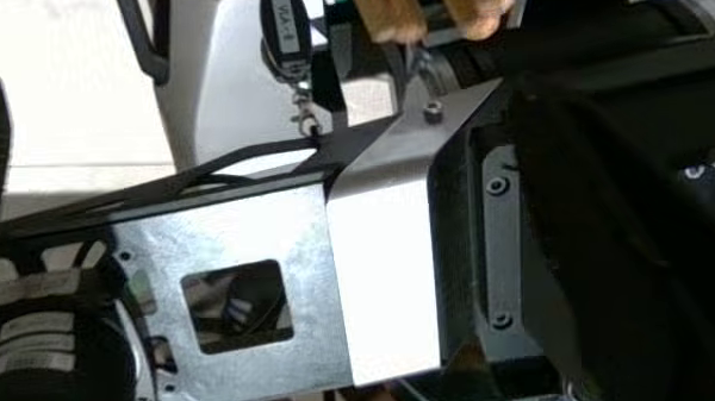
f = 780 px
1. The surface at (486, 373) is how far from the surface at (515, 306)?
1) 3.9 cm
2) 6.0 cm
2)
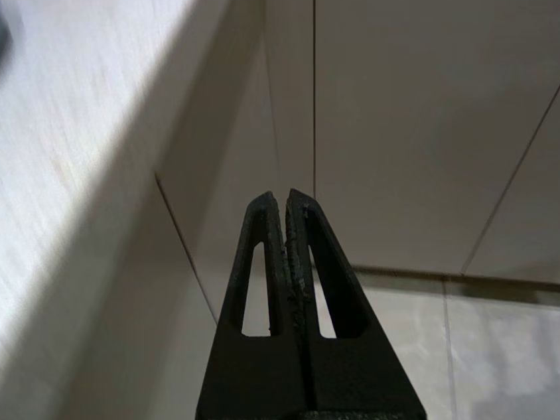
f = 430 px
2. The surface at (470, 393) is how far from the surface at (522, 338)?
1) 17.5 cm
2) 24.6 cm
1)
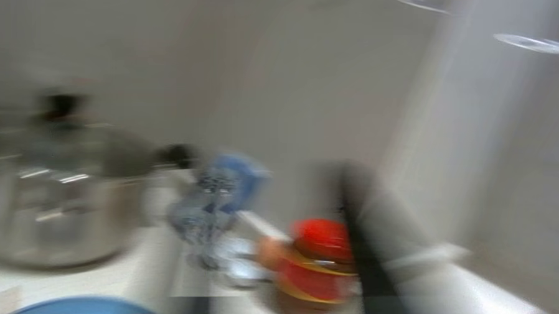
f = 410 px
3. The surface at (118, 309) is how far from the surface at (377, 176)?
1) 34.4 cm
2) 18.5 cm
1)
